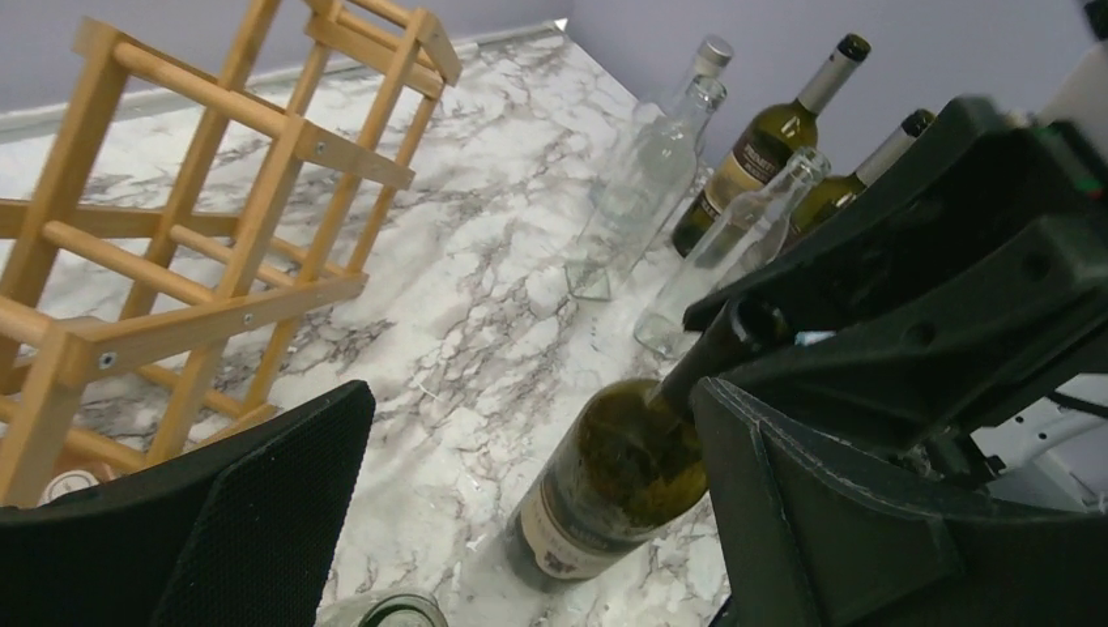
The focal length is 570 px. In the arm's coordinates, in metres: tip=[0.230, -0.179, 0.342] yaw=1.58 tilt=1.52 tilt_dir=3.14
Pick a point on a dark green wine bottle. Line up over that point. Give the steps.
Dark green wine bottle: pixel (621, 482)
Going straight down, the gripper lands at: (398, 614)
Error right in the picture: about 0.075 m
Error up in the picture: about 0.023 m
Picture right, in the arm's axes = (cos(yaw), sin(yaw)) = (cos(1.58), sin(1.58)) = (-0.009, 1.000)
Picture up, in the arm's axes = (-sin(yaw), cos(yaw)) = (-1.000, -0.009)
Move = error right * picture right + error up * picture up = 0.075 * (-0.009, 1.000) + 0.023 * (-1.000, -0.009) = (-0.024, 0.075) m
New position = tip + move = (0.230, -0.179) + (-0.024, 0.075) = (0.206, -0.104) m
Length of the move = sqrt((-0.024)^2 + 0.075^2) = 0.079 m
Already lined up (within 0.02 m)? 0.079 >= 0.02, so no
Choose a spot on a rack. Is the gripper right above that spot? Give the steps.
Rack: pixel (90, 349)
Going straight down, the gripper lands at: (398, 614)
Error right in the picture: about -0.142 m
Error up in the picture: about 0.040 m
Picture right, in the arm's axes = (cos(yaw), sin(yaw)) = (cos(1.58), sin(1.58)) = (-0.009, 1.000)
Picture up, in the arm's axes = (-sin(yaw), cos(yaw)) = (-1.000, -0.009)
Move = error right * picture right + error up * picture up = -0.142 * (-0.009, 1.000) + 0.040 * (-1.000, -0.009) = (-0.039, -0.142) m
New position = tip + move = (0.230, -0.179) + (-0.039, -0.142) = (0.191, -0.321) m
Length of the move = sqrt((-0.039)^2 + (-0.142)^2) = 0.147 m
Lined up (within 0.02 m)? 0.147 >= 0.02, so no
